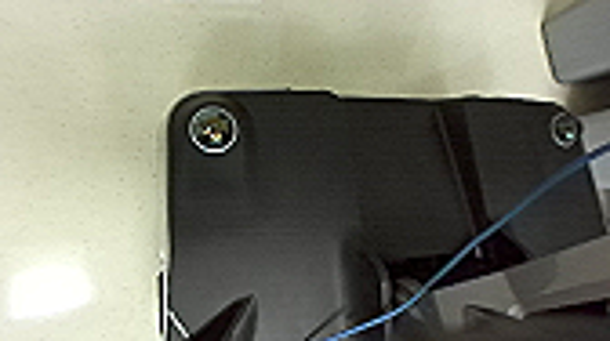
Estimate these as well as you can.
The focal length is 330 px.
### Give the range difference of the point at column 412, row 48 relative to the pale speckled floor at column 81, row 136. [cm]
Around 21.6 centimeters.

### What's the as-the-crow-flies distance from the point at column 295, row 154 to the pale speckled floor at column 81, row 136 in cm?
Around 45.5 centimeters.

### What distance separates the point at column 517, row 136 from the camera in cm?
Around 50.8 centimeters.

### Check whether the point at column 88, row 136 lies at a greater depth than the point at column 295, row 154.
Yes.

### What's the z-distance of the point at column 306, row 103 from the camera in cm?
Around 42.5 centimeters.

